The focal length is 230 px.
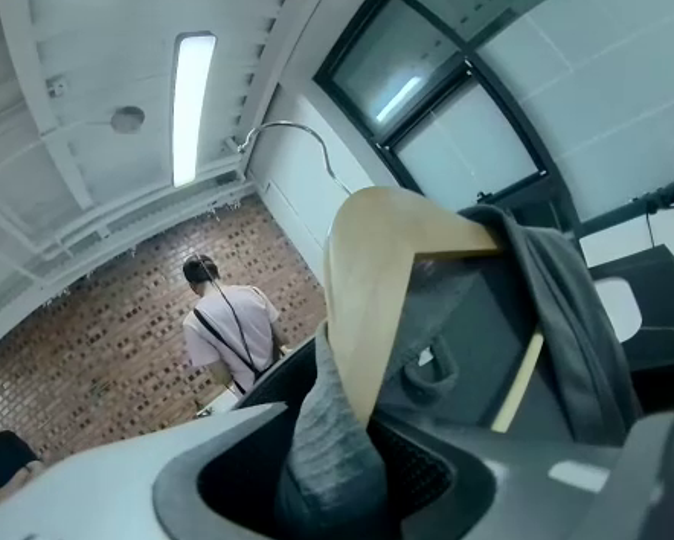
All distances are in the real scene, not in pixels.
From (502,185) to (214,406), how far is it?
2.813m

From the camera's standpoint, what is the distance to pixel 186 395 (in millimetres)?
1606

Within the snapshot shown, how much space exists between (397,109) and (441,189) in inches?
27.47

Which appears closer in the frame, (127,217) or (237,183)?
(127,217)

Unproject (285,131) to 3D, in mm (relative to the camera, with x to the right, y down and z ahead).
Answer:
(-438, -1235, 1880)

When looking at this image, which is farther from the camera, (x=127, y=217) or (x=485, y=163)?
(x=127, y=217)

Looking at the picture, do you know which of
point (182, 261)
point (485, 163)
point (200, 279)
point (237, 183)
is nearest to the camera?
point (200, 279)

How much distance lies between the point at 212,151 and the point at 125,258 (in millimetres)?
1371

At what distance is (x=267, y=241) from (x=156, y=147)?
1.427m

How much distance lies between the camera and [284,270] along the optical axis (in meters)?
2.495

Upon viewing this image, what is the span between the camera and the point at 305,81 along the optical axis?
1.646m

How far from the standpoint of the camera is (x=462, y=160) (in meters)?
1.413

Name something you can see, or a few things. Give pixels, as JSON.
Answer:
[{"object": "metal hook", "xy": [293, 124]}]

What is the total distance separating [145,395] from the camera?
1.416 metres

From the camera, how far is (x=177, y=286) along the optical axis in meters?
1.868

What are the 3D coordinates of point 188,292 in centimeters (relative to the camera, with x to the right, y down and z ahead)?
(-138.7, 18.5, 190.3)

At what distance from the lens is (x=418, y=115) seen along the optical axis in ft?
4.643

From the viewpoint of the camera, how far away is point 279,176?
2.228m
